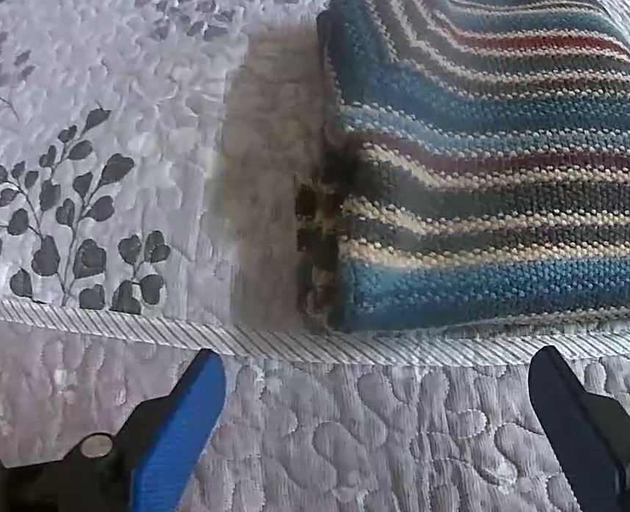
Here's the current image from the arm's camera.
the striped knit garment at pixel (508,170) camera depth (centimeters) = 22.0
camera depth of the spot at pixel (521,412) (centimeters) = 21.7
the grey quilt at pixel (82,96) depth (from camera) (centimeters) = 34.5
